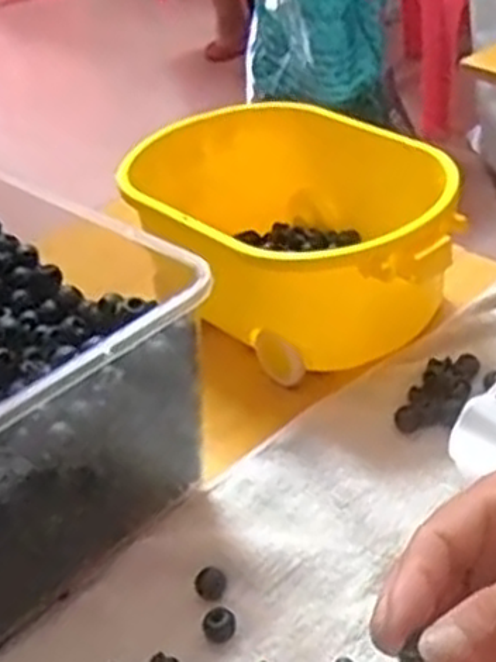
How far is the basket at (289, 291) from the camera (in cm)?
64.4
